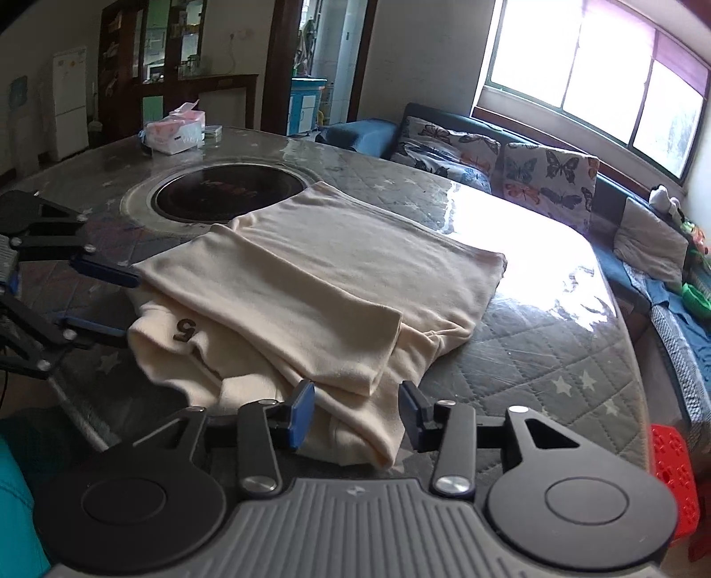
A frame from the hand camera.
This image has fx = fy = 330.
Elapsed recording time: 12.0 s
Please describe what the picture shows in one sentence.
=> A beige garment lies partly folded on a grey quilted table in a living room, with black robotic grippers in the foreground and at the left edge.
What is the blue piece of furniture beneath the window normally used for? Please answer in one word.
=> Sitting
Determine whether the grey quilted table @ (547,356) or the tissue box @ (176,129) is closer to the camera.
=> The grey quilted table.
Could you estimate how far pixel (550,320) is from the camera in inches?
=> Roughly 12.1 in.
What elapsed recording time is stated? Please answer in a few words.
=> 12.0 seconds
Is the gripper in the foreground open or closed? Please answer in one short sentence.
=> The gripper is open.
Quick one: pixel (590,238) or the round black cooktop @ (229,196), which is farther out from the camera?
=> Pixel (590,238).
